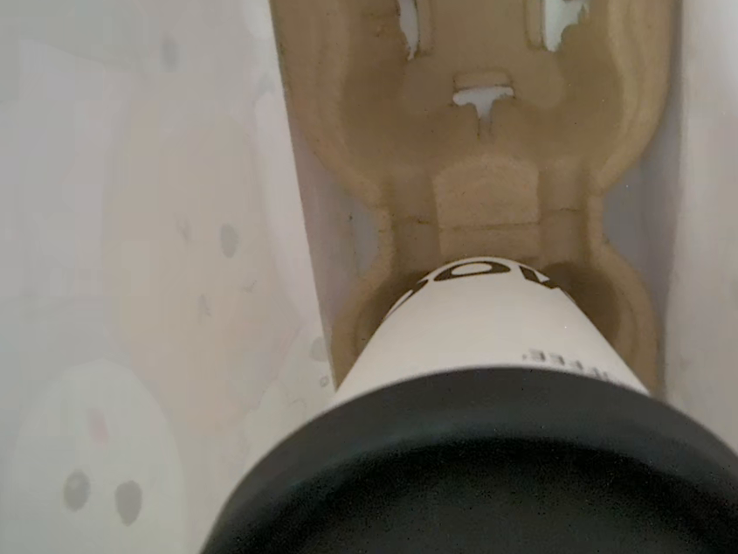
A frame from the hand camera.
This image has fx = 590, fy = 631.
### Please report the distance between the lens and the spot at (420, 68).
187 millimeters

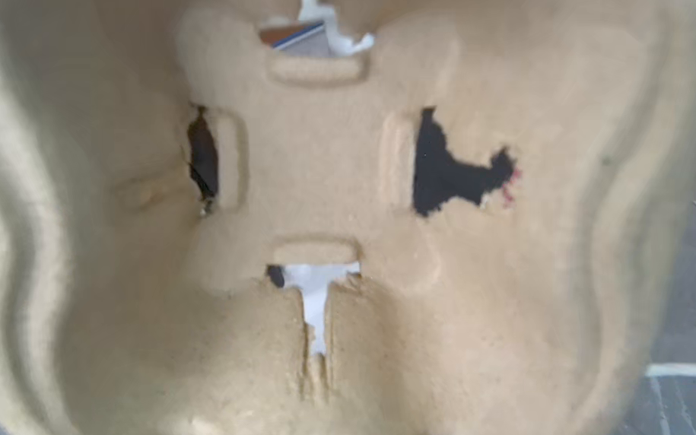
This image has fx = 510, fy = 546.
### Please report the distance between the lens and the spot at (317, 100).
101 millimeters

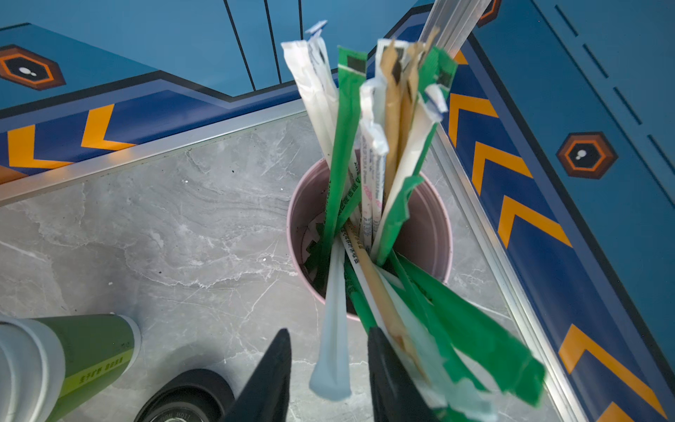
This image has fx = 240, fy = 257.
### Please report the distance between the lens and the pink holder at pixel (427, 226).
171 millimeters

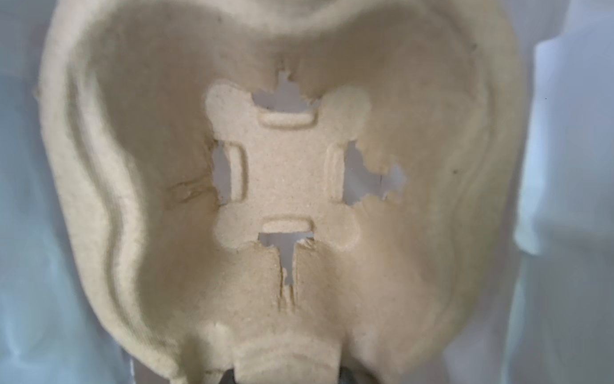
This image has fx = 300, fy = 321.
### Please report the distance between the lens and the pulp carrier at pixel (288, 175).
108 millimeters

